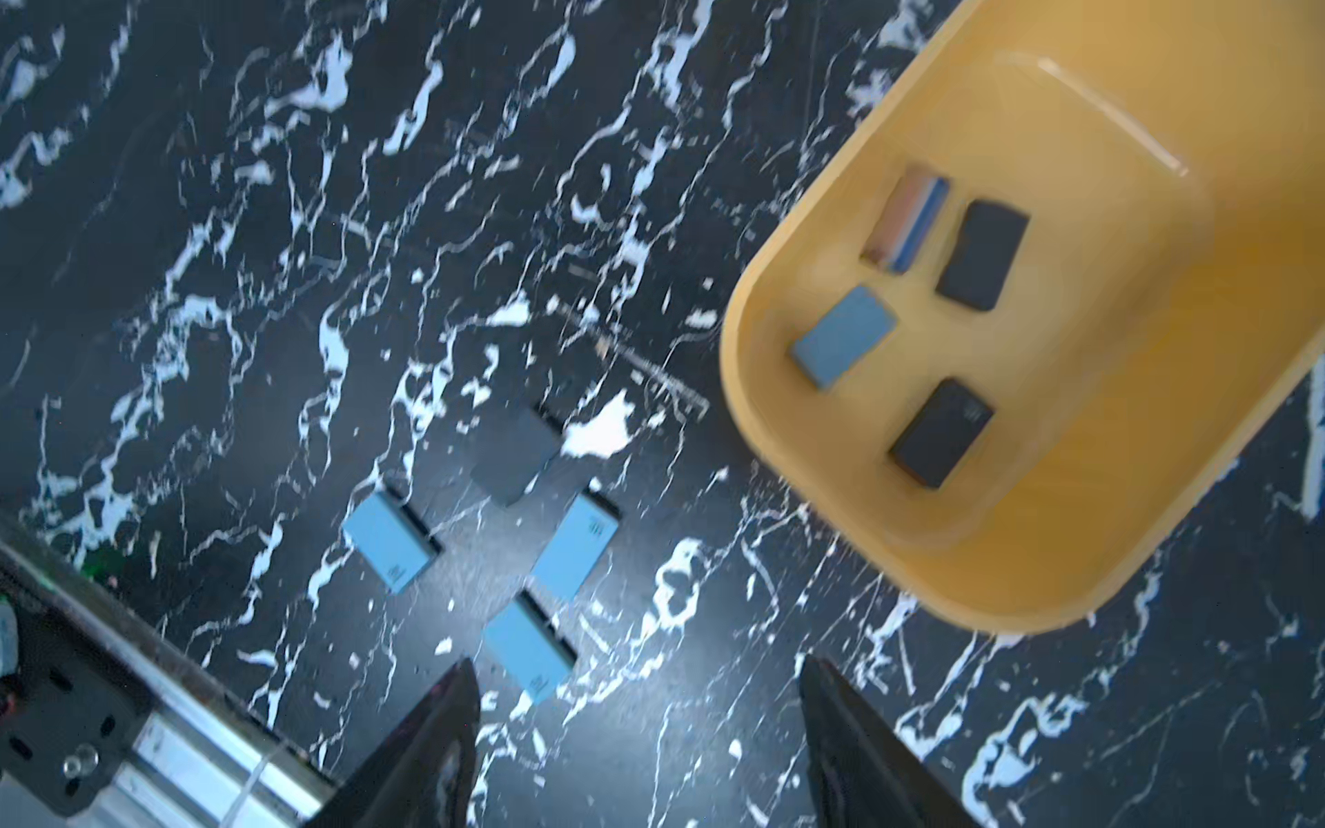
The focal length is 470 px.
If someone at the camera is told to take the leftmost of the two, which do they pick, the blue eraser near (568, 559) or the blue-grey eraser near (858, 323)?
Answer:
The blue eraser
If a zoomed-in crop is centered on the striped eraser near (918, 196) and I want it on the blue eraser near (568, 559) instead, which way do I slide the crop, left or right?
Answer:
Left
If the striped eraser near (918, 196) were pushed a little toward the right edge of the frame, would it get farther from the centre?
Answer:
Yes
